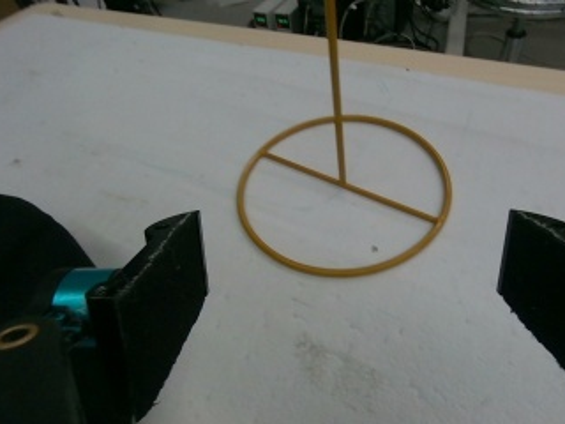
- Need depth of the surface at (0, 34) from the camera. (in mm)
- Estimated at 584 millimetres.
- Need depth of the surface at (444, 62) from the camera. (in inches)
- Roughly 15.0 inches from the viewpoint.
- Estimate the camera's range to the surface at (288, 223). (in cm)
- It's roughly 27.3 centimetres from the lens.
